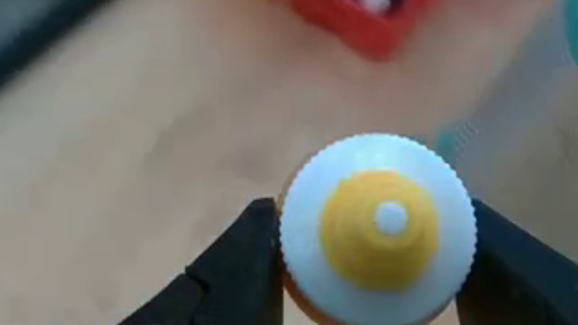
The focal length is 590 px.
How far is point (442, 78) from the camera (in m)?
0.456
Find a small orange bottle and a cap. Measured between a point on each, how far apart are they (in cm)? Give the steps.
Small orange bottle: at (377, 231), depth ≈ 7.5 cm
Cap: at (364, 324), depth ≈ 7.9 cm
Offset across the image ≈ 1.3 cm
Depth offset = 7.9 − 7.5 = 0.4 cm
Distance = √(offset across the image² + depth offset²) = √(1.3² + 0.4²) = 1.4 cm
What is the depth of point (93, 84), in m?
0.424
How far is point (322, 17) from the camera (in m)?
0.461
